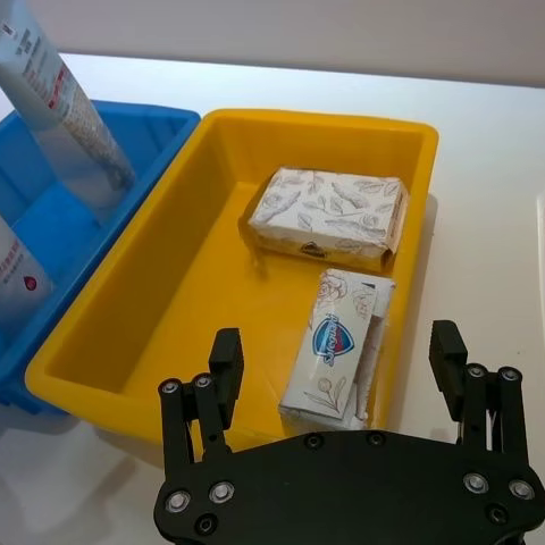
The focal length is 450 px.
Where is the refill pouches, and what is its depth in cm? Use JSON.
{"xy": [55, 103], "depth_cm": 27.5}
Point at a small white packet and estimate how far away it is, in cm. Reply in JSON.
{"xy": [337, 346], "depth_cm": 16.6}
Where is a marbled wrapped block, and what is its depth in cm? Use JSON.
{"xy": [328, 215], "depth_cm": 30.8}
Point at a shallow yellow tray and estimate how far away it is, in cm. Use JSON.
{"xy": [317, 120], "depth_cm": 32.3}
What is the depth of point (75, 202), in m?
0.393
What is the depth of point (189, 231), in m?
0.331
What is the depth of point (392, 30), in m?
0.451
